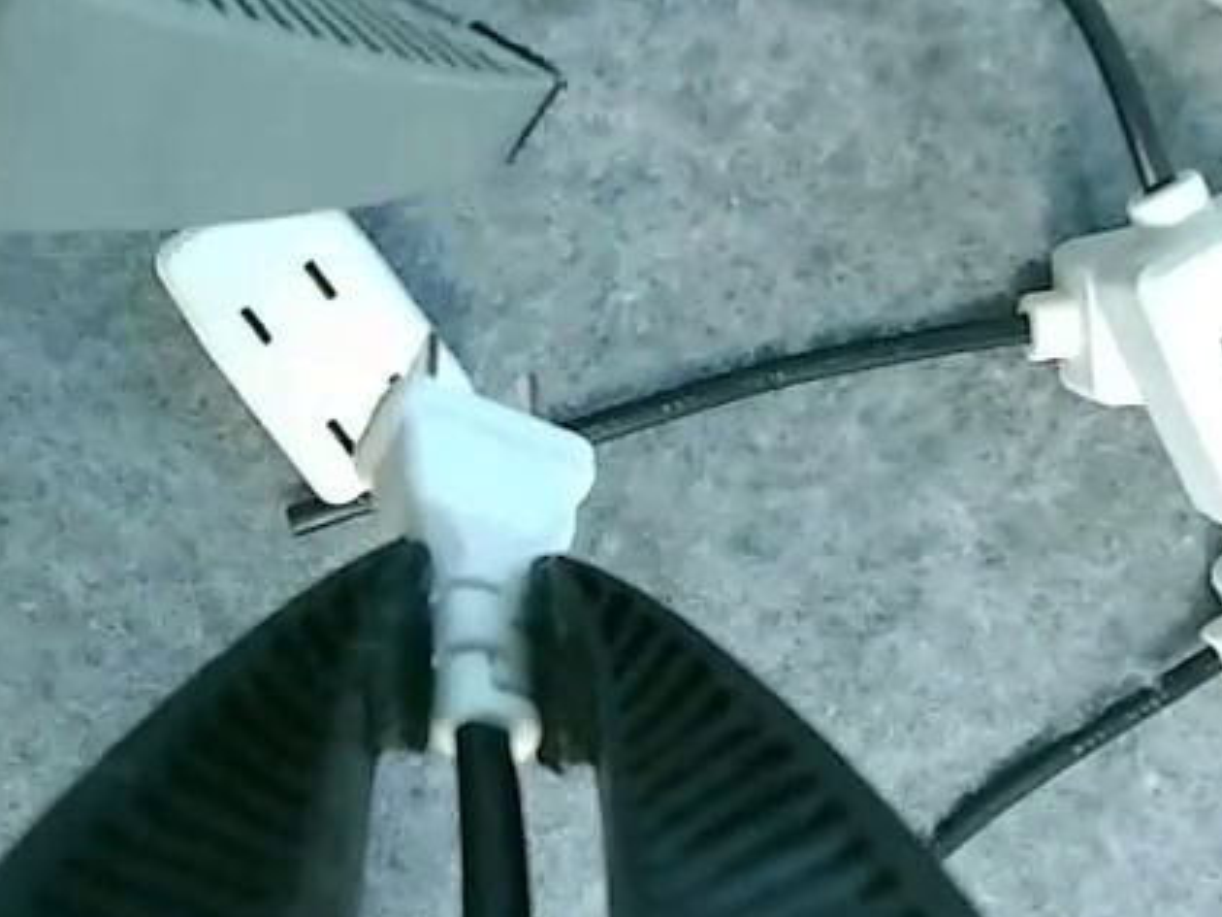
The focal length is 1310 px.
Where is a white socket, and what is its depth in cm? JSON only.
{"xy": [298, 333], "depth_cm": 20.5}
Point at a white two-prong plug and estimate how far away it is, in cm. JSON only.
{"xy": [490, 478], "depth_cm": 14.3}
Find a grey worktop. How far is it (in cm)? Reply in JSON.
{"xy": [836, 173], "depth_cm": 23.2}
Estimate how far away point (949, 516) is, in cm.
23.9
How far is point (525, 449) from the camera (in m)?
0.15
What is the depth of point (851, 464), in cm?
23.7
